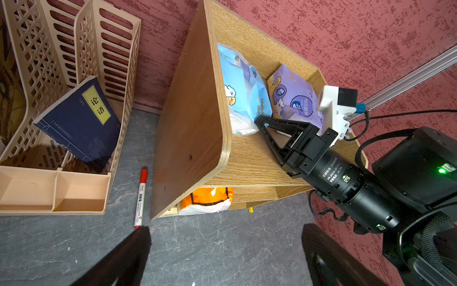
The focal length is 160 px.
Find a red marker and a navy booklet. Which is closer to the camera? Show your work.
Red marker: pixel (141, 195), depth ≈ 42.7 cm
Navy booklet: pixel (81, 118), depth ≈ 33.5 cm
Compare the depths: 33.5 < 42.7
Closer to the camera: navy booklet
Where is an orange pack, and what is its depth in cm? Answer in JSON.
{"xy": [208, 196], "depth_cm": 28.5}
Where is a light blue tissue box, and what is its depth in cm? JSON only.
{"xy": [243, 89], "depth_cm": 25.0}
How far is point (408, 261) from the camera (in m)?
0.159
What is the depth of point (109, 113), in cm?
40.4
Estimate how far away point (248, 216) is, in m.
0.588
